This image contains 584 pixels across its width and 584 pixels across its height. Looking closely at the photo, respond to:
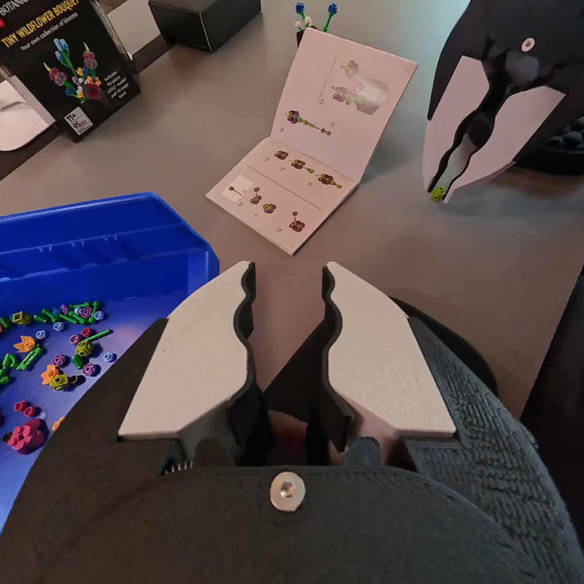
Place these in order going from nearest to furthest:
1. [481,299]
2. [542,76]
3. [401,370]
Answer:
[401,370] → [542,76] → [481,299]

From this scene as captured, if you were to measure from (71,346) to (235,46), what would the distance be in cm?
44.0

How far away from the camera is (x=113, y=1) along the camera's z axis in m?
2.074

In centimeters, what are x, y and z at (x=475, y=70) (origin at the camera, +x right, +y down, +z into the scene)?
(11.8, -14.3, 18.9)

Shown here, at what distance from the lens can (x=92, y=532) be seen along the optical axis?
0.148 feet

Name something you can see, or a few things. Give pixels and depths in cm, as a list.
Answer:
- blue bin (82, 240): 19.9 cm
- black lego box (48, 45): 30.1 cm
- open instruction booklet (319, 148): 29.9 cm
- small black box (208, 3): 37.6 cm

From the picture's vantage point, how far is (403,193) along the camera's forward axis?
0.278m

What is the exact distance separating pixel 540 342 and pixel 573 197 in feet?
0.465

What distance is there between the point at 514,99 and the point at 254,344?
24.0 cm

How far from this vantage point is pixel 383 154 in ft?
0.986

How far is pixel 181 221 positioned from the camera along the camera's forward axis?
195mm

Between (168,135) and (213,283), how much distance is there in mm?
329

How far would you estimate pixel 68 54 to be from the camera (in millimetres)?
318

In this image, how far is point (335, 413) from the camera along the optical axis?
0.234ft

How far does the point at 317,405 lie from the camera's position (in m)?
0.199

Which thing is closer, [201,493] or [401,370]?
[201,493]

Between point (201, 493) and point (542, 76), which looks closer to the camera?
point (201, 493)

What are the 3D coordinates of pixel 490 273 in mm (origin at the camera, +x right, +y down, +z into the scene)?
(158, -15, 237)
